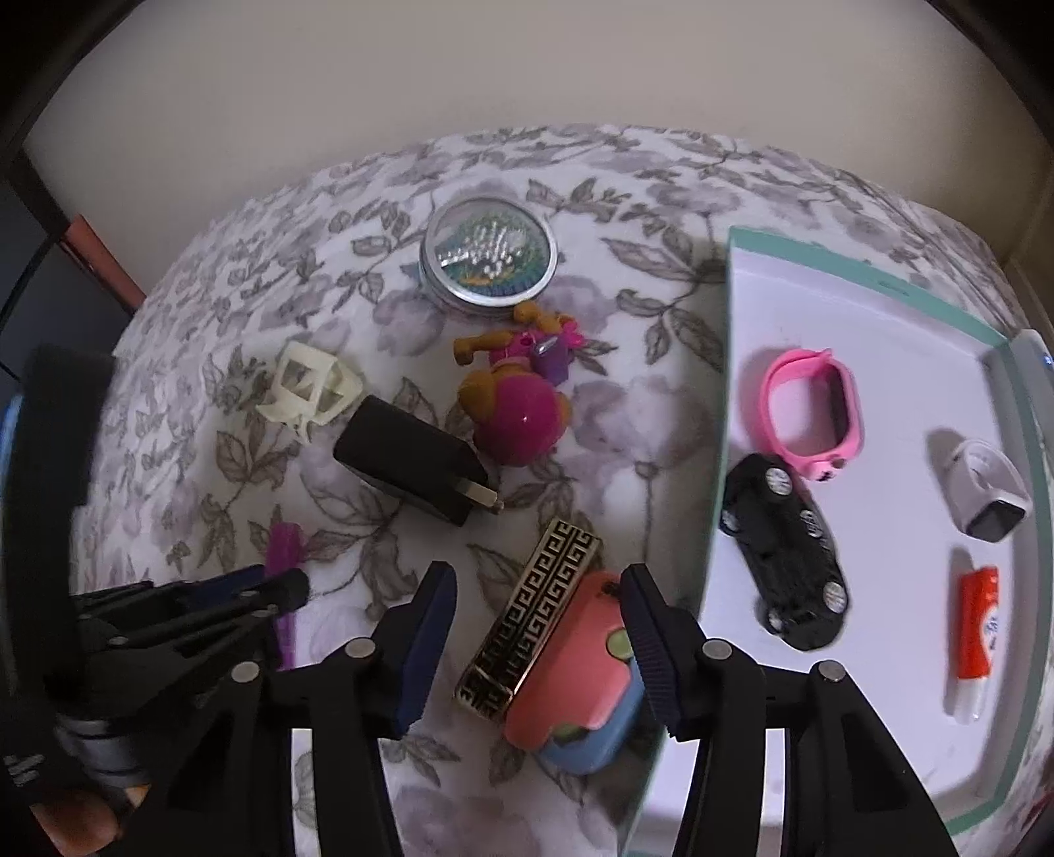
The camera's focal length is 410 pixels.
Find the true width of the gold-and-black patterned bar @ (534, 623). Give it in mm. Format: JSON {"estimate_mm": 19}
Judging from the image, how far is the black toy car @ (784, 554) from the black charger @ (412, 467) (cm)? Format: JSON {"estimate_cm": 13.4}
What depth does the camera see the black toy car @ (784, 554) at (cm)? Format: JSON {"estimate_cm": 11.6}
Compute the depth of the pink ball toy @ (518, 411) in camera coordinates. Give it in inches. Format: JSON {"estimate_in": 5.8}
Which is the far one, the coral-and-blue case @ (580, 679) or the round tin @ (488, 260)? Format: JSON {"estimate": "round tin"}
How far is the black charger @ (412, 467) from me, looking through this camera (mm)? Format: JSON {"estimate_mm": 141}
